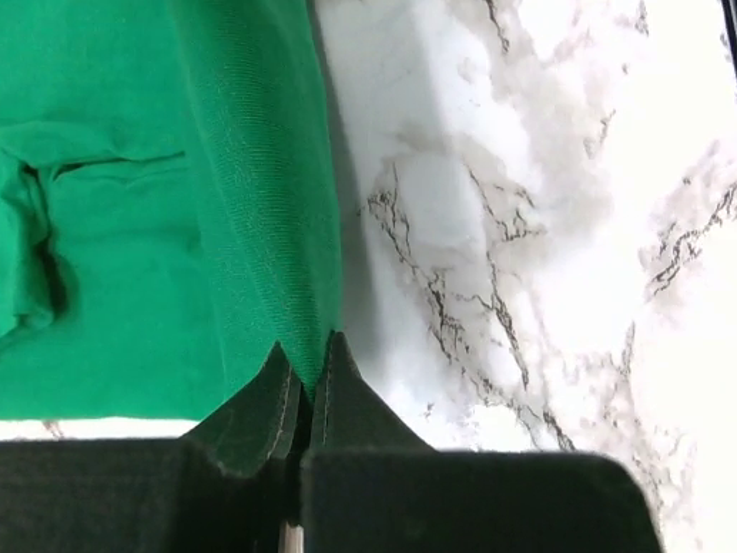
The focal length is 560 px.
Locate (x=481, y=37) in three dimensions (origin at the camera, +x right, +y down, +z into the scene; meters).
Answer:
(0.038, -0.080, 0.187)

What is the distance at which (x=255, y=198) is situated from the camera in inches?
5.55

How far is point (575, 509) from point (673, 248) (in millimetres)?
166

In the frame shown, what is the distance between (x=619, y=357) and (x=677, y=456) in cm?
3.5

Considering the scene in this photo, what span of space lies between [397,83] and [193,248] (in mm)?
103

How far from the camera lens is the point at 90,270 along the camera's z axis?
0.794ft

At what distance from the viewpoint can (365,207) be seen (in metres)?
0.21

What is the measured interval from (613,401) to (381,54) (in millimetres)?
142

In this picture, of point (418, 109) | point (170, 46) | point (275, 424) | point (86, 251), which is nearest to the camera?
point (275, 424)

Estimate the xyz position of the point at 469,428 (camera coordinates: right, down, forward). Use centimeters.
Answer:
(3.6, 5.4, 20.0)

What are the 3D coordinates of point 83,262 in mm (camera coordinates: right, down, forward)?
(-128, -6, 243)

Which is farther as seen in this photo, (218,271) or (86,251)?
(86,251)

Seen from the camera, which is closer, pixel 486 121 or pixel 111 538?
pixel 111 538

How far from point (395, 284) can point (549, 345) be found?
5.7 cm

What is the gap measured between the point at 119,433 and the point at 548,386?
192 millimetres

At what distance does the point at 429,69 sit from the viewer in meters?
0.19

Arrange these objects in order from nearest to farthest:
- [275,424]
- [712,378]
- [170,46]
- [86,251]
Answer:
[275,424]
[712,378]
[170,46]
[86,251]

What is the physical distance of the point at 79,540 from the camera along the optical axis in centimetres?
3.0

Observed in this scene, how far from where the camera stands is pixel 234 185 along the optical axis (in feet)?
0.47

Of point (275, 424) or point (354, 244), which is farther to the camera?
point (354, 244)

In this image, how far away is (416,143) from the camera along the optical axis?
198 mm

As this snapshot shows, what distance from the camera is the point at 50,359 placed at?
0.25m

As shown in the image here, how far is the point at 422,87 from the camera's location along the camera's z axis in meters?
0.20
